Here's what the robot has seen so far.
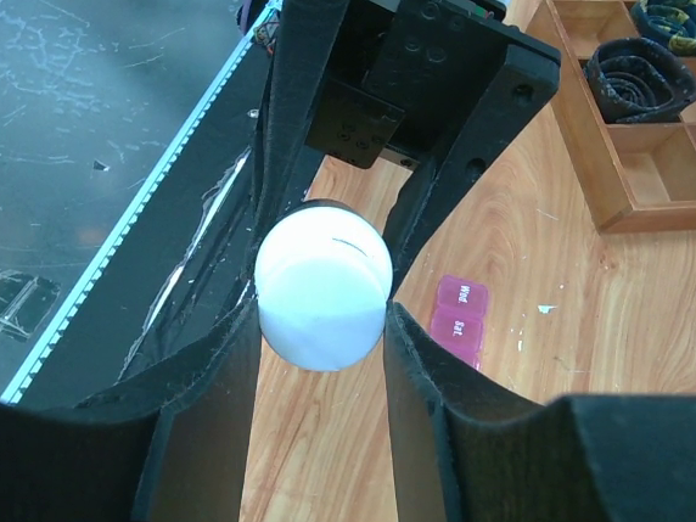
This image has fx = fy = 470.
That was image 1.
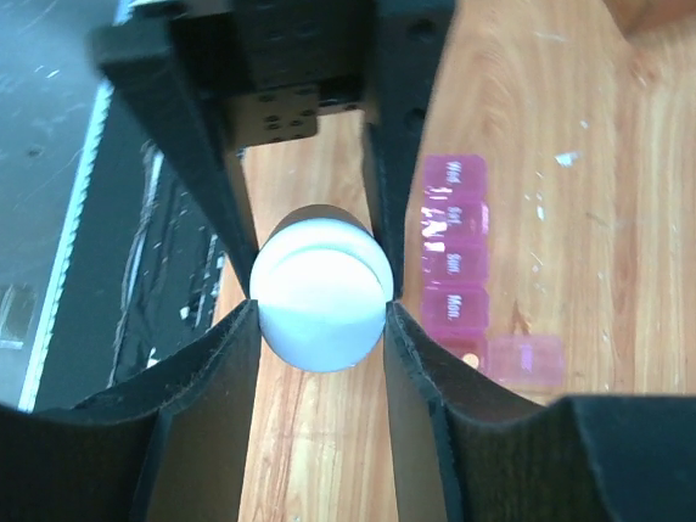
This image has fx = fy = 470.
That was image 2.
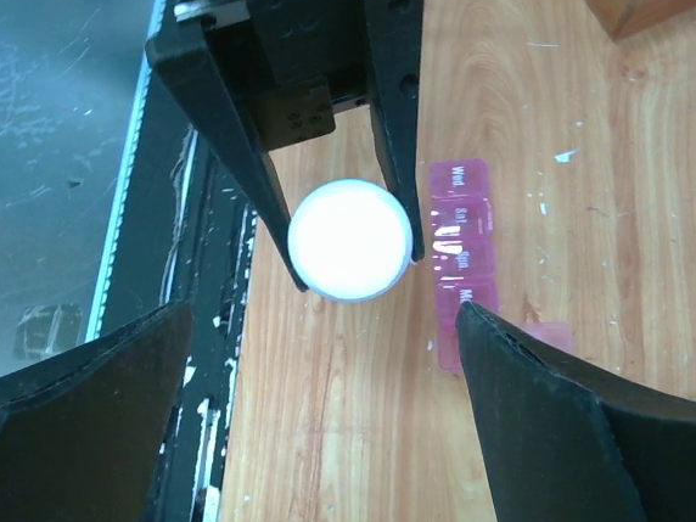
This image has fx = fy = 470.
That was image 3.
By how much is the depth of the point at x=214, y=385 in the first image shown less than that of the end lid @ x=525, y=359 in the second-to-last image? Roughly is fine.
7 in

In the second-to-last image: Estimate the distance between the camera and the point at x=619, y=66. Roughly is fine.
13 in

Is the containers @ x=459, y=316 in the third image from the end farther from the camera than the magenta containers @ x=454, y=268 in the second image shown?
yes

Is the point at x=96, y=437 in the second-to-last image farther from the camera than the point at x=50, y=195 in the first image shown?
no

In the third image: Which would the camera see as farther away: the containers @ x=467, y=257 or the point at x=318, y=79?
the containers @ x=467, y=257

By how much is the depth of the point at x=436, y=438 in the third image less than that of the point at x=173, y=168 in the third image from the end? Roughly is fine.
4 in

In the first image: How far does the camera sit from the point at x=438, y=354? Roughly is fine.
4 in

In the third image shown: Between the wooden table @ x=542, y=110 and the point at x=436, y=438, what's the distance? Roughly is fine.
10 in

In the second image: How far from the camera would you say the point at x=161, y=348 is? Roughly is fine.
13 in

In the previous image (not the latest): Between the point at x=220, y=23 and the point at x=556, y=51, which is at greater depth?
the point at x=556, y=51

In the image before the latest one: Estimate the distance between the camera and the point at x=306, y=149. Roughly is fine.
13 in

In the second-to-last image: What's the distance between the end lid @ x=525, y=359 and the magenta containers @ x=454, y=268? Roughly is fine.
3 in

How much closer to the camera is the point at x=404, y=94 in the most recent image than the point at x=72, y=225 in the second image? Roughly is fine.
6 in

